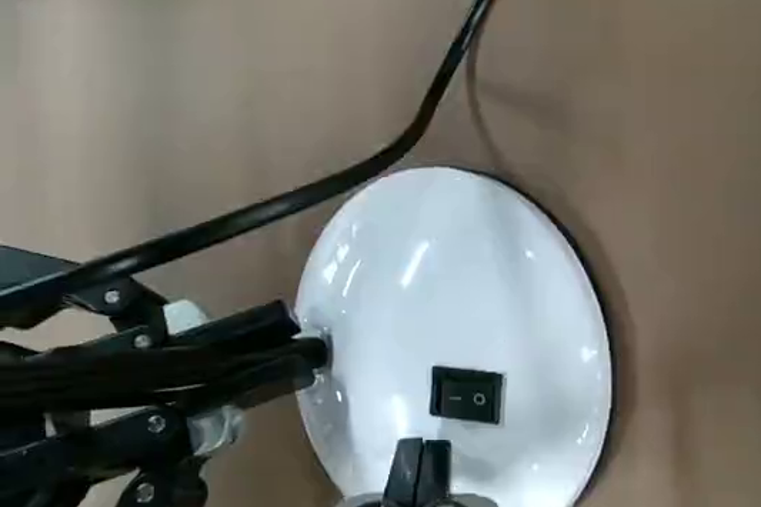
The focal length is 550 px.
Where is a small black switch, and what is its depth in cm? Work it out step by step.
Location: (467, 394)
Edges: (463, 421), (469, 368)
Span in pixels = sqrt((469 - 463)^2 + (421 - 368)^2) = 53 px
Actual span ≈ 1.8 cm
Depth = focal length * actual span / span in pixels = 550 * 1.8 / 53 = 18.7 cm
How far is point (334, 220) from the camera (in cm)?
21.3
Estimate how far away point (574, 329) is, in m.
0.16
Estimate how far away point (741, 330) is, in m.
0.15
